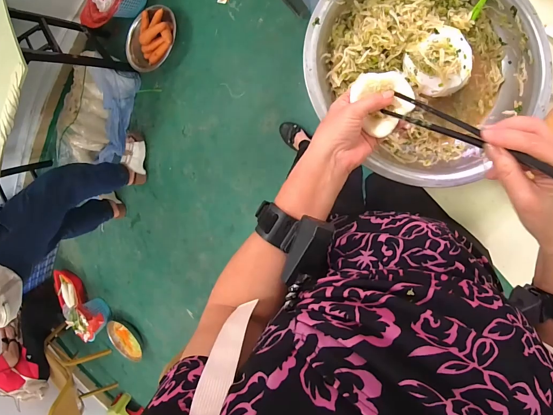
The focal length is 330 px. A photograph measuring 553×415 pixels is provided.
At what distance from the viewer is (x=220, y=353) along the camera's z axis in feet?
0.793

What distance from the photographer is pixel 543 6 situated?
1.057 feet

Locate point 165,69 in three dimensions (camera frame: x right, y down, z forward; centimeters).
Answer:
(-52.4, -59.3, 132.9)

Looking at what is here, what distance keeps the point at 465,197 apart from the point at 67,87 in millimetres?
1823

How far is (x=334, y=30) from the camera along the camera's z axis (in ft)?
1.305

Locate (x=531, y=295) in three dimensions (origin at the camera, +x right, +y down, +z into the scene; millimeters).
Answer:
(236, 91, 237)

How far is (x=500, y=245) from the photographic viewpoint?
43.7 centimetres

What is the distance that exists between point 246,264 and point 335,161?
14.1cm

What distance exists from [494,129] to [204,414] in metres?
0.282

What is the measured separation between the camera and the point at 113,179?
4.327ft

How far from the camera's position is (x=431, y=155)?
417mm

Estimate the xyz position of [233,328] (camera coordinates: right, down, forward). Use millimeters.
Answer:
(-42, 105, 275)

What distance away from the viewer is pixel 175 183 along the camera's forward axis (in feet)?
4.679

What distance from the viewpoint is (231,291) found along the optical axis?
341 millimetres

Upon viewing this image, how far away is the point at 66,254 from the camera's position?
1.817 m

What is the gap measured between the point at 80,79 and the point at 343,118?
1433 mm
